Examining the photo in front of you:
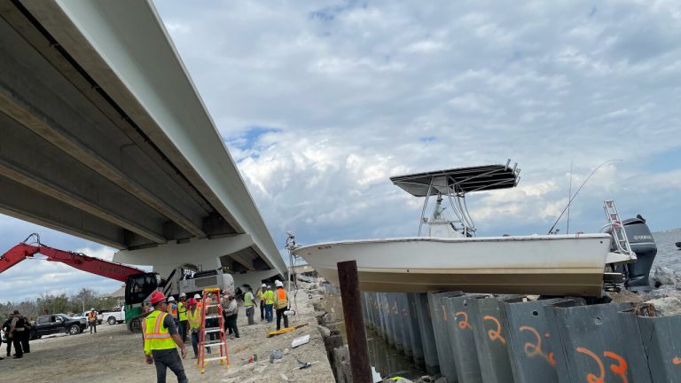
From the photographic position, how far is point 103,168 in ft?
42.3

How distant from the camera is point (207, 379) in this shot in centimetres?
978

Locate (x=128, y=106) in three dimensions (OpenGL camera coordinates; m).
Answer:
(-4.29, 1.71, -9.83)

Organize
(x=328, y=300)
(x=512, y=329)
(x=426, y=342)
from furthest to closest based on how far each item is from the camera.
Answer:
(x=328, y=300)
(x=426, y=342)
(x=512, y=329)

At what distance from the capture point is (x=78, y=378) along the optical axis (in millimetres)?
12516

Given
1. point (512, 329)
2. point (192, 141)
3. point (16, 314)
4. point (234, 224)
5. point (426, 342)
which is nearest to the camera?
point (512, 329)

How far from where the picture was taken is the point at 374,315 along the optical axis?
21.1m

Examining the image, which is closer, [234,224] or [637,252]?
[637,252]

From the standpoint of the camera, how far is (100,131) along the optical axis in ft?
41.0

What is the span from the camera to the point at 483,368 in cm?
826

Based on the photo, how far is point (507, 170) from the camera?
1193 centimetres

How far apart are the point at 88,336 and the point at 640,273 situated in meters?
28.4

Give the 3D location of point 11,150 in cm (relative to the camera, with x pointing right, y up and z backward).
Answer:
(-786, 99, -1163)

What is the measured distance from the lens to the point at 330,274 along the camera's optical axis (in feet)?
41.2

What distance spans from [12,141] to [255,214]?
15.2 m

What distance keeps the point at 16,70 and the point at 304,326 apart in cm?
1035

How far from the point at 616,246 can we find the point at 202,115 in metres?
10.5

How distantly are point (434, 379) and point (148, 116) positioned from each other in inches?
341

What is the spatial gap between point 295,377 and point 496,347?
3474 mm

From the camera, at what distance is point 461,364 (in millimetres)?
9188

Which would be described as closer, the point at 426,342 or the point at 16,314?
the point at 426,342

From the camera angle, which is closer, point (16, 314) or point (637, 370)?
point (637, 370)

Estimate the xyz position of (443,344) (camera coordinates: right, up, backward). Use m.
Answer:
(2.26, -3.34, -10.62)
